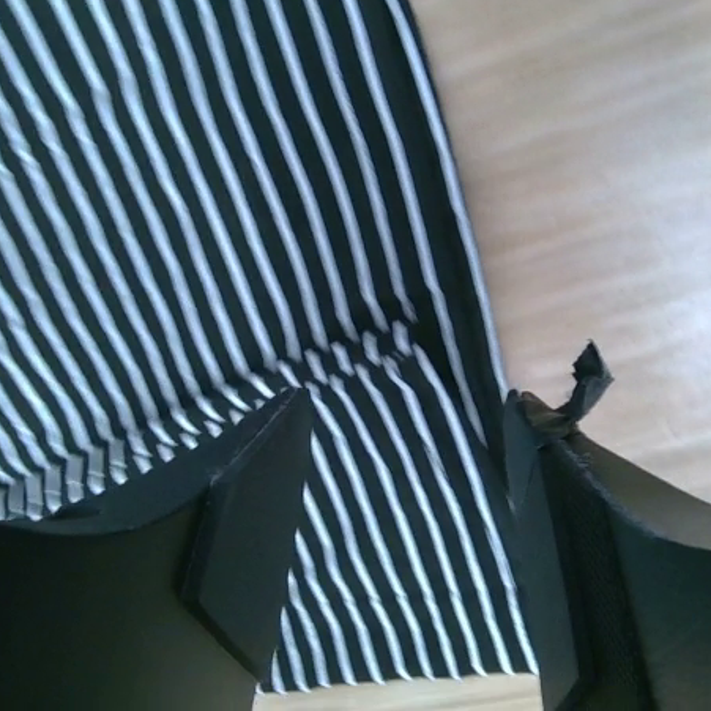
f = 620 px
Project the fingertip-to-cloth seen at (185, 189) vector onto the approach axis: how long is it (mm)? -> ~65mm
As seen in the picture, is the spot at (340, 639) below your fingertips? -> Yes
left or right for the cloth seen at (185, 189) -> Left
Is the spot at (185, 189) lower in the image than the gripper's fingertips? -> No
